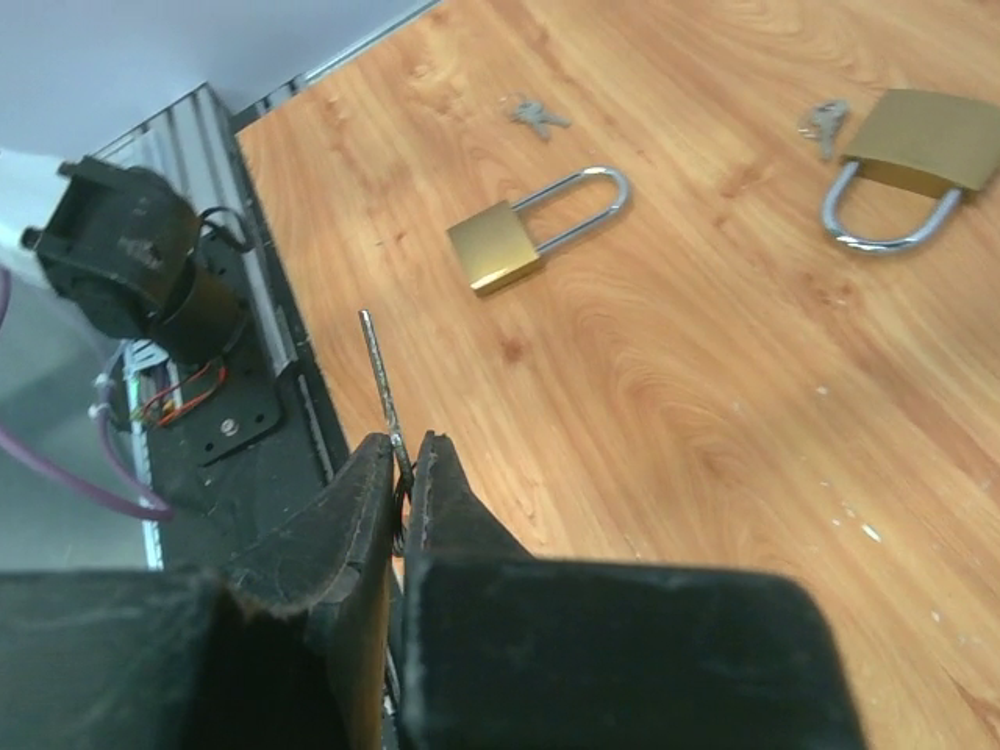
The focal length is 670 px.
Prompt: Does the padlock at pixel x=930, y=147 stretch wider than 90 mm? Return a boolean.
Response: False

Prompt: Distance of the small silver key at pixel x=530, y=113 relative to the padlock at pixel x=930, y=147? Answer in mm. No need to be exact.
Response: They're about 240 mm apart.

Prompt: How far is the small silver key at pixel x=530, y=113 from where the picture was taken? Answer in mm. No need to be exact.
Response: The depth is 478 mm.

